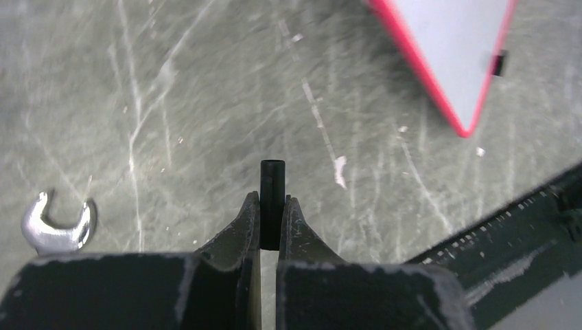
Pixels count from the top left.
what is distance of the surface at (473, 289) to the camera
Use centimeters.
I'd say 33.9 centimeters.
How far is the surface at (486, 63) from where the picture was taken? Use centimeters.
29.3 centimeters, roughly.
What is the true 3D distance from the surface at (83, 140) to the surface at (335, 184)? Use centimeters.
Just about 22.2 centimeters.
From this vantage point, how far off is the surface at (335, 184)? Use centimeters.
It's about 29.4 centimeters away.
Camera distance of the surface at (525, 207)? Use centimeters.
35.8 centimeters, roughly.
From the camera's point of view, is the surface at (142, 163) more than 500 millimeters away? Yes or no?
no
